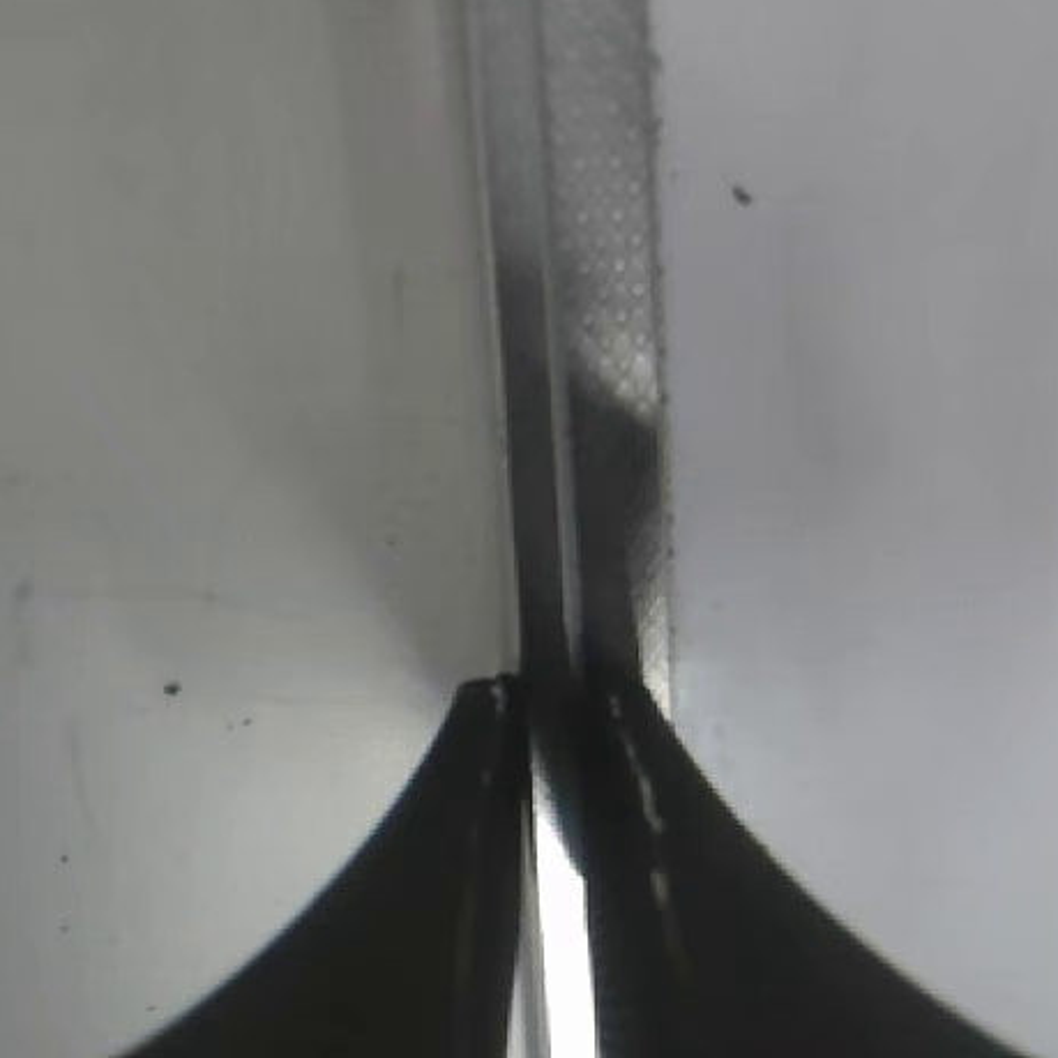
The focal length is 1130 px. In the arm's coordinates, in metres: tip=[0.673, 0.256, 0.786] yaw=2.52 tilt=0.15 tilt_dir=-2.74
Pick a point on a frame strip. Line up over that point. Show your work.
Frame strip: at (595, 298)
Going straight down, the gripper lands at: (538, 792)
Error right in the image ≈ 0.004 m
Error up in the image ≈ 0.053 m
Image right, in the arm's axes = (cos(yaw), sin(yaw)) = (cos(2.52), sin(2.52)) = (-0.813, 0.582)
Image up, in the arm's axes = (-sin(yaw), cos(yaw)) = (-0.582, -0.813)
Move = error right × image right + error up × image up = 0.004 × (-0.813, 0.582) + 0.053 × (-0.582, -0.813) = (-0.034, -0.041) m
Target = tip + move = (0.673, 0.256) + (-0.034, -0.041) = (0.639, 0.215) m
Length of the move = √((-0.034)² + (-0.041)²) = 0.053 m
Lined up already (within 0.02 m)? 0.053 ≥ 0.02, so no
